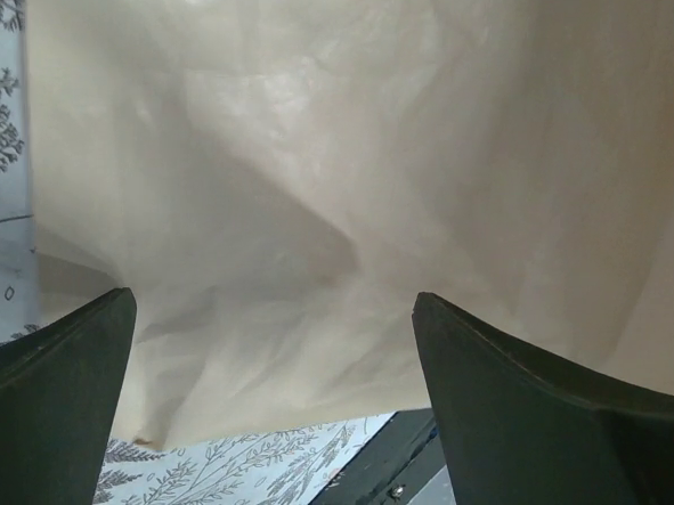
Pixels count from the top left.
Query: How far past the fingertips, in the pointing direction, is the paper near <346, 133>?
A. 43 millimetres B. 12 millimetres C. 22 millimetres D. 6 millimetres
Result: A
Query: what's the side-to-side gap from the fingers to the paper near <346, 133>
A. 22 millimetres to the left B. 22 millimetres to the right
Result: B
